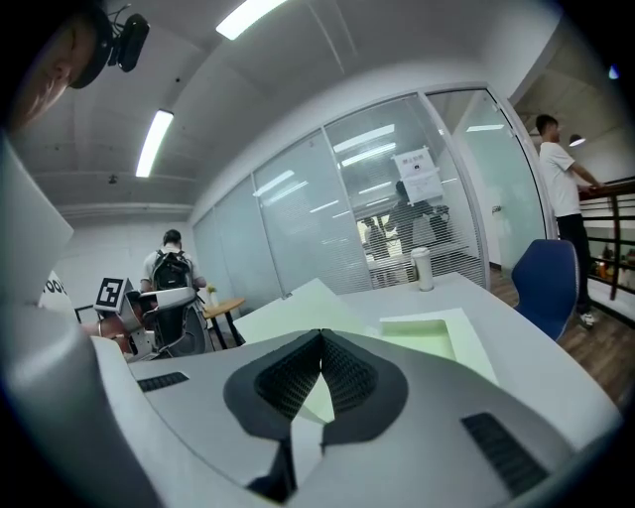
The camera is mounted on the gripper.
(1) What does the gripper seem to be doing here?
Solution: It seems to be handling pale green paper or card pieces at a white table.
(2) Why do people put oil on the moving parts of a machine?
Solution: Oil reduces friction, so the parts move smoothly and wear out more slowly.
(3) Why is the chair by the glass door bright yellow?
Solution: The chair by the glass door is actually blue, not yellow.
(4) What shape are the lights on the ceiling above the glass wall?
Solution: Long, straight bars
(5) In this photo, does the surface at (x=396, y=317) lie less than 0.28 m from the point the shot was taken from?
Solution: no
